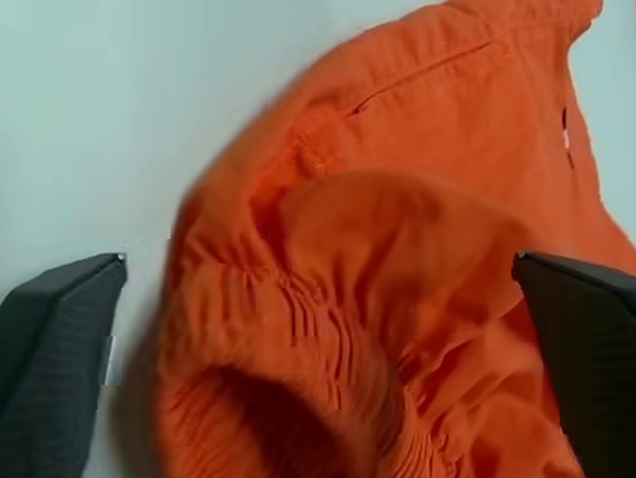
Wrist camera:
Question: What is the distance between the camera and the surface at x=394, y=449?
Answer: 10 centimetres

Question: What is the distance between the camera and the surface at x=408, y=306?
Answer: 12 centimetres

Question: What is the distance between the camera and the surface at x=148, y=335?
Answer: 10 centimetres

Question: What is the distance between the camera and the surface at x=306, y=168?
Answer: 11 centimetres

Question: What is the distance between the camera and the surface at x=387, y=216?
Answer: 12 centimetres

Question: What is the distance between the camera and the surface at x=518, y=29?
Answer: 23 centimetres

